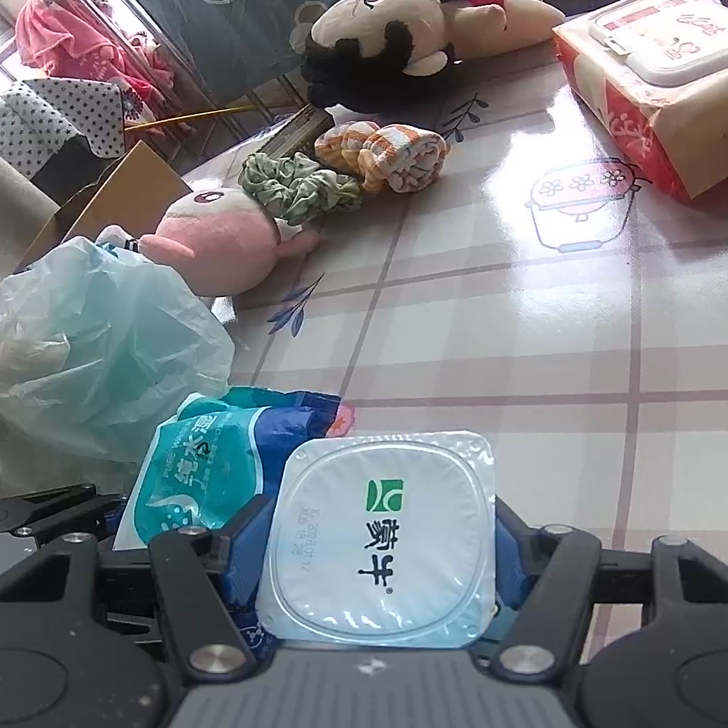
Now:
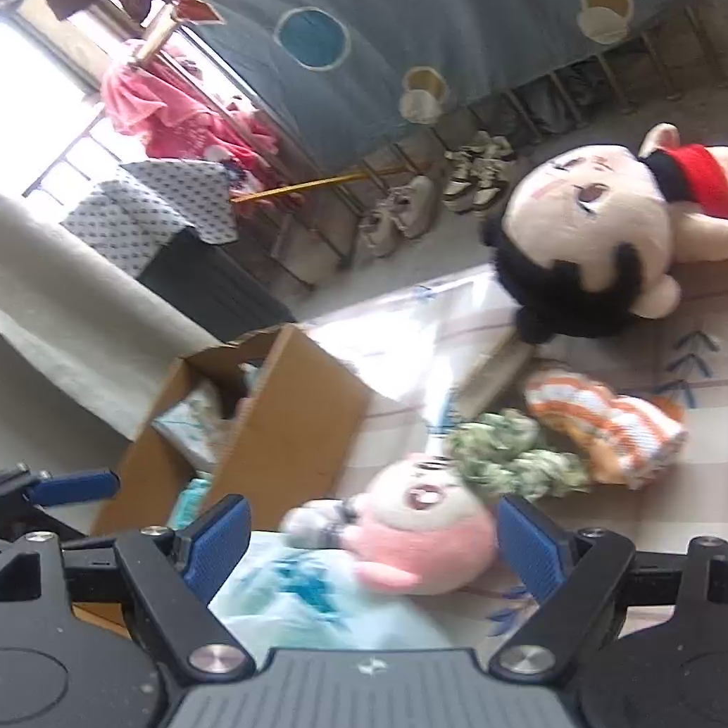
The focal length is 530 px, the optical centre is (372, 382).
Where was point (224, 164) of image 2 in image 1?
[121, 92]
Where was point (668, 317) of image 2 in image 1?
[451, 98]
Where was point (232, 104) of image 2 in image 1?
[136, 40]
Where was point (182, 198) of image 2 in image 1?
[77, 115]
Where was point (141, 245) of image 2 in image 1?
[35, 153]
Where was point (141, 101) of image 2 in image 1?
[50, 33]
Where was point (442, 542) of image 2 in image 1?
[217, 224]
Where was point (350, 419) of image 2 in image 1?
hidden
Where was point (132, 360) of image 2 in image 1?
[15, 250]
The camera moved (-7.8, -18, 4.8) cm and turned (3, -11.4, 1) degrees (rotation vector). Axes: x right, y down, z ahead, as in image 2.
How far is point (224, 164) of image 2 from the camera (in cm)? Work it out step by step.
In image 1: (121, 92)
Lens distortion: too large to triangulate
Depth ≈ 179.9 cm
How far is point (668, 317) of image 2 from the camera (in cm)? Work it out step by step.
In image 1: (451, 98)
Lens distortion: too large to triangulate
Depth ≈ 35.4 cm
